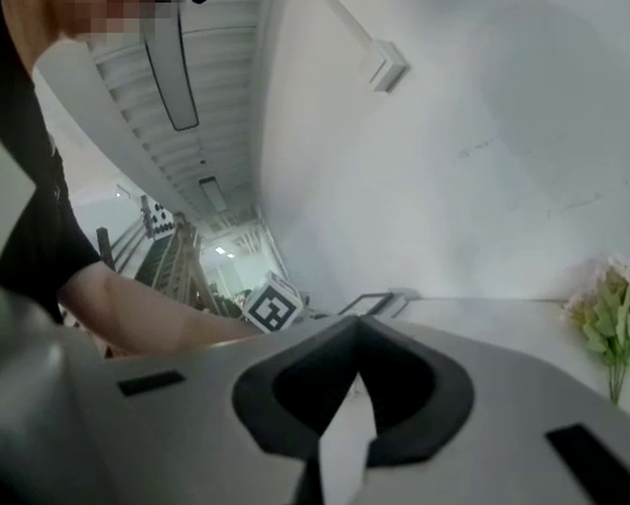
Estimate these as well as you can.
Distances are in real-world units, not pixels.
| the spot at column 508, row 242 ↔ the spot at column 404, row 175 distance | 11.2 in |
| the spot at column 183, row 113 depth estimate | 44.0 in |
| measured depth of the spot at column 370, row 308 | 22.7 in |
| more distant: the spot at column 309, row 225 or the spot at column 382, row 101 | the spot at column 309, row 225 |
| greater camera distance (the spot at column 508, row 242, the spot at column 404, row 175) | the spot at column 404, row 175 |
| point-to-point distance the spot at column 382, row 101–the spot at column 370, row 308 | 22.6 in |
